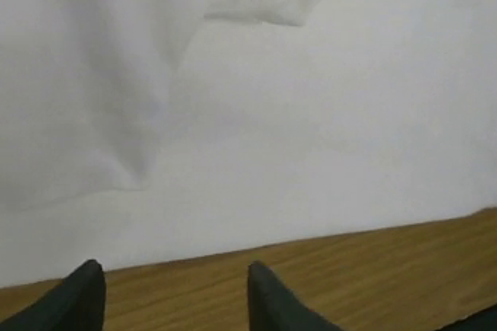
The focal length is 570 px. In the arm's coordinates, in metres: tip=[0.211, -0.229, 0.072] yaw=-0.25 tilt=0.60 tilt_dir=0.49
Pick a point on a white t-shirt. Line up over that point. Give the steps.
White t-shirt: pixel (163, 37)
Spot straight below the gripper: (97, 181)
Gap right in the picture ~ 0.026 m
Gap up in the picture ~ 0.048 m
Picture right, in the arm's axes = (cos(yaw), sin(yaw)) = (cos(-0.25), sin(-0.25)) = (0.969, -0.247)
Picture up, in the arm's axes = (-sin(yaw), cos(yaw)) = (0.247, 0.969)
Move = gap right * picture right + gap up * picture up = 0.026 * (0.969, -0.247) + 0.048 * (0.247, 0.969) = (0.037, 0.040) m
New position = tip + move = (0.211, -0.229) + (0.037, 0.040) = (0.248, -0.189) m
Length of the move = sqrt(0.037**2 + 0.040**2) = 0.054 m
Lined up to begin with (within 0.02 m)? 0.054 >= 0.02, so no
